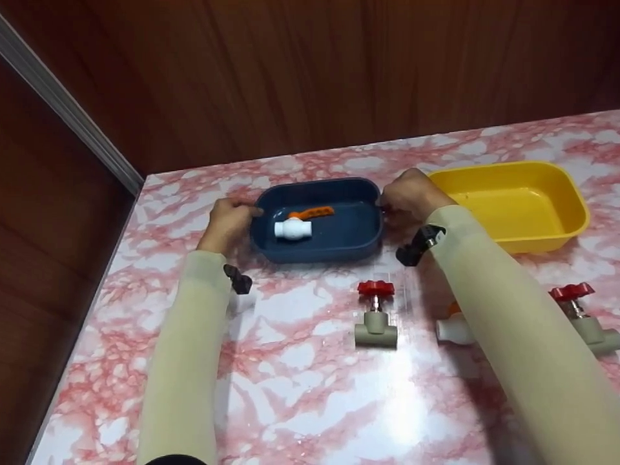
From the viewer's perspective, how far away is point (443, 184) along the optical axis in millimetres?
635

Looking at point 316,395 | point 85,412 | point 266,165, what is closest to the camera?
point 316,395

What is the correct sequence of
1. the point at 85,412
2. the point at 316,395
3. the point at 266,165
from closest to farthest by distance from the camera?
1. the point at 316,395
2. the point at 85,412
3. the point at 266,165

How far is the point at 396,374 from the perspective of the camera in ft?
1.673

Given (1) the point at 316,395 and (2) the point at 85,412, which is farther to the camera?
(2) the point at 85,412

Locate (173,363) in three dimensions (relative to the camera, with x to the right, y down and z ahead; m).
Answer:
(-0.166, 0.159, 0.410)

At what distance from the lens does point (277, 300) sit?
618 mm

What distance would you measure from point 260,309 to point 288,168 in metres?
0.355

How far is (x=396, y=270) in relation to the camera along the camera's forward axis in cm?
60.3

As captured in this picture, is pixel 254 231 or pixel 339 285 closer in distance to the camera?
pixel 339 285

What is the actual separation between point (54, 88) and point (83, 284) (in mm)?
417

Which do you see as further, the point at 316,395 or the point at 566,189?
the point at 566,189

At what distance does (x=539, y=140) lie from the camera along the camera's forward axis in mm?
710

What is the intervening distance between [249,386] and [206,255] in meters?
0.222

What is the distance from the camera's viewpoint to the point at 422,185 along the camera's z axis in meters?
0.494

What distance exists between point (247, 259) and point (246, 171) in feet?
0.836

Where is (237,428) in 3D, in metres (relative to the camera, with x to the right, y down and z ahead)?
(-0.111, 0.296, 0.510)

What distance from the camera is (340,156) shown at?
79.7 centimetres

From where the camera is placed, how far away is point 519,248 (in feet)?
1.901

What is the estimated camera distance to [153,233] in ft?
2.550

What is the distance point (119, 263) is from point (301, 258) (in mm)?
419

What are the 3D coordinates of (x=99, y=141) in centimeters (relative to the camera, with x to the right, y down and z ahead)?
(-48.7, -20.9, 77.7)

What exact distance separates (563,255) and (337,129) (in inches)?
19.48
